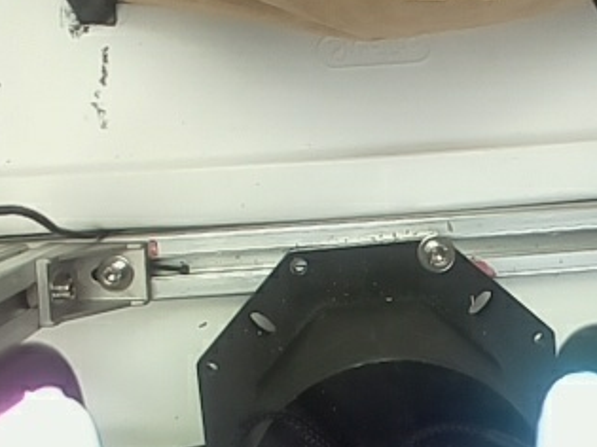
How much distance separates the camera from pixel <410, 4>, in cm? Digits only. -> 16.5
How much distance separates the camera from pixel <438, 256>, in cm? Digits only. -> 33.3
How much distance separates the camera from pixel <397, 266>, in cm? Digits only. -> 33.3
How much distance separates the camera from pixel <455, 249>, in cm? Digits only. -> 33.6
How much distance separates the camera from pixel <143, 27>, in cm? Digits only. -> 34.6
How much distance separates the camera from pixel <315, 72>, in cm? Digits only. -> 34.6
